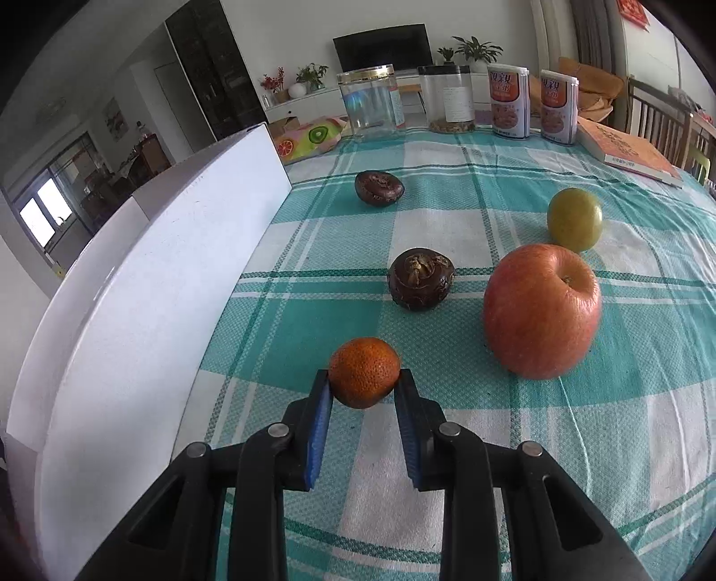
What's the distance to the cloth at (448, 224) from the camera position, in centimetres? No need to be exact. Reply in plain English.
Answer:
Maybe 22cm.
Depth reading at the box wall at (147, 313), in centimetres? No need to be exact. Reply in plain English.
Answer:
Depth: 14cm.
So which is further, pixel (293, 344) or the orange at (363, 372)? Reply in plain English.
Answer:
Pixel (293, 344) is further.
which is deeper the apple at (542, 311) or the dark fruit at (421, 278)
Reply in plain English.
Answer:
The more distant is the dark fruit.
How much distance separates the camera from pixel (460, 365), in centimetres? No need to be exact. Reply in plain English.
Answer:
The camera is 14cm from pixel (460, 365).
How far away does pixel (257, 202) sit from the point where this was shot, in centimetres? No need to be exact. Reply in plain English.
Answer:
Approximately 26cm.
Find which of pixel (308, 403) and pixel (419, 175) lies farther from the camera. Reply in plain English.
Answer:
Looks like pixel (419, 175).
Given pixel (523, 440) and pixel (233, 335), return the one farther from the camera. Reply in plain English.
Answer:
It's pixel (233, 335).
